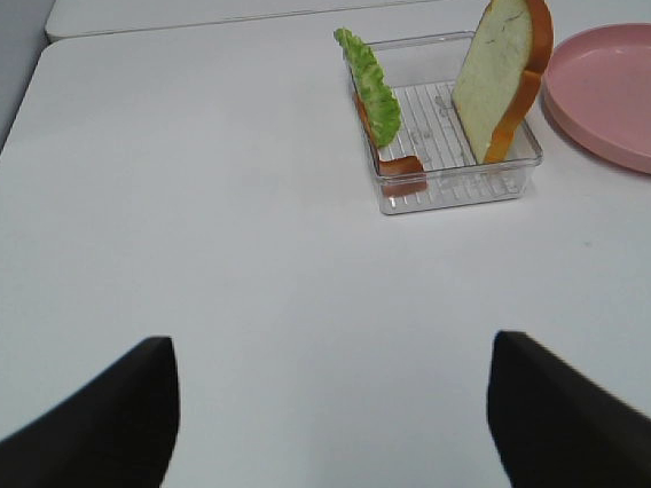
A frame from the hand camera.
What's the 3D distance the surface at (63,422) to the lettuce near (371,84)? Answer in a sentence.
I'd say 45.0 centimeters.
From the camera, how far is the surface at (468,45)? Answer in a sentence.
I'd estimate 55.6 centimeters.
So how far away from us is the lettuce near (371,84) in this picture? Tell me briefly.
Somewhere near 49.5 centimeters.
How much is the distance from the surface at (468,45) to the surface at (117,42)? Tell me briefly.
roughly 40.0 centimeters
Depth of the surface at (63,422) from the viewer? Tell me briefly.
Approximately 8.4 centimeters.
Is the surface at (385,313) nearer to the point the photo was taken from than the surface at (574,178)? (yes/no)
yes
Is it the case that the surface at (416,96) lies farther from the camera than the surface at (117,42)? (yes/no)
no
